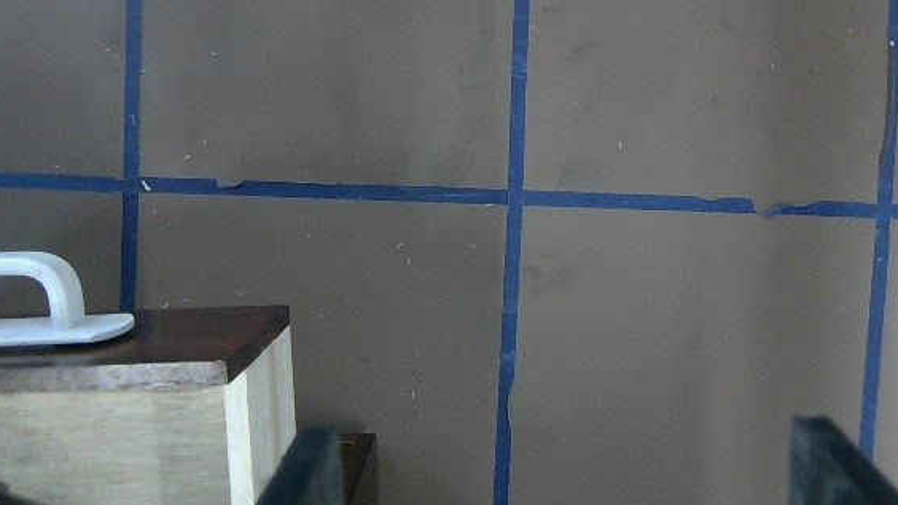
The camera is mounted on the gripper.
Robot, how far are your fingertips from the white handle (inches)? No need to be exact. Spell it out. Answer: twelve inches
